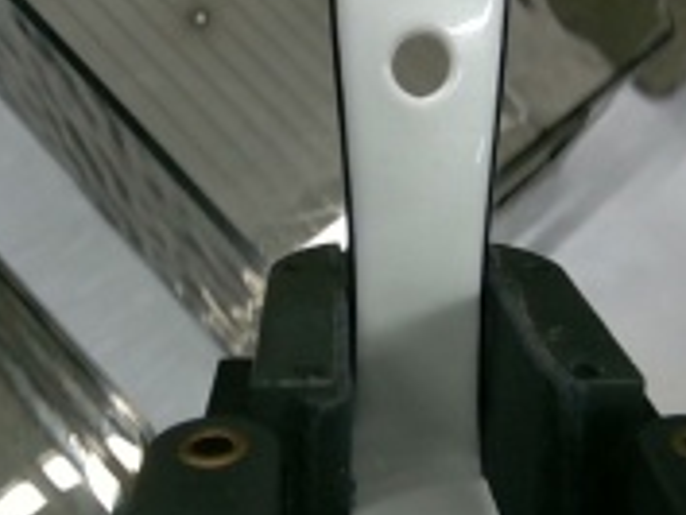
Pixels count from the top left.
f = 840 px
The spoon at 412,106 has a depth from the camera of 8.7 cm.
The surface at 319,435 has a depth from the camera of 7.3 cm.
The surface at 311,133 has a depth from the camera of 29.9 cm.
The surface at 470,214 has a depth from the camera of 9.0 cm.
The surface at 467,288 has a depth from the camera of 8.9 cm.
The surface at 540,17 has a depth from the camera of 28.8 cm.
